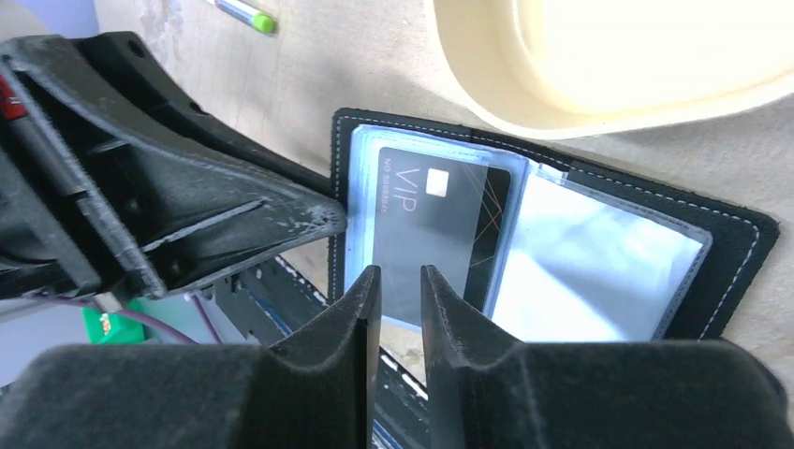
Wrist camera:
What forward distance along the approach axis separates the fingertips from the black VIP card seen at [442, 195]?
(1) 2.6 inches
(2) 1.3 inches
2
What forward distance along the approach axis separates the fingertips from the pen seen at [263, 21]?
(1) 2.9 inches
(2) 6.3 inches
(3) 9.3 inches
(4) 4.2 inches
2
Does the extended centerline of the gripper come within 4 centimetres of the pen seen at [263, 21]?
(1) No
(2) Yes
1
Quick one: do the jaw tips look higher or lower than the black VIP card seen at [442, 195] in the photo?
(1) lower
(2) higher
1
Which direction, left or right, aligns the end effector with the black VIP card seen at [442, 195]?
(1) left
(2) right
2
